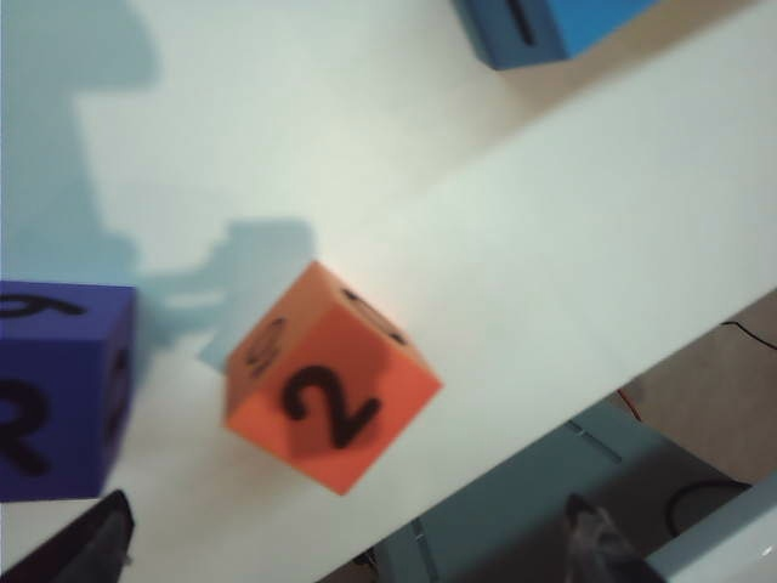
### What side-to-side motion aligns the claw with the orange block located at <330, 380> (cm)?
left: 1.3 centimeters

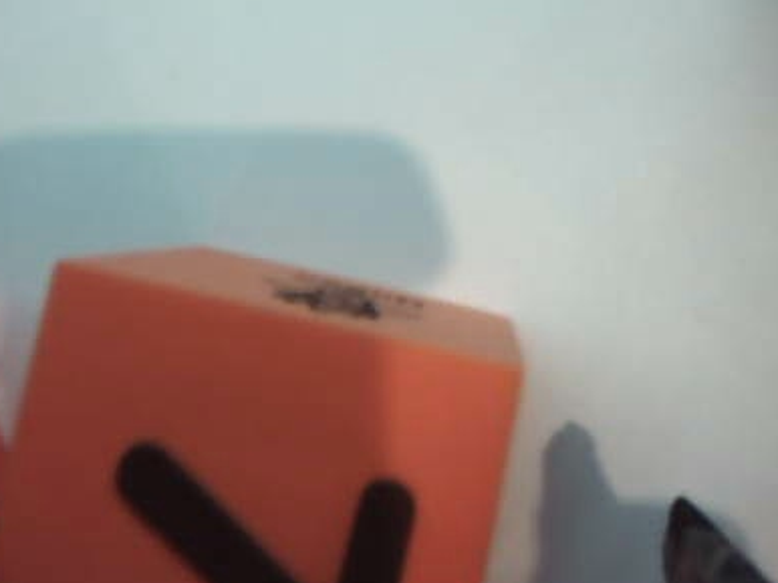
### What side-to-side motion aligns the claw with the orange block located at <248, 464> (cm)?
left: 0.7 centimeters

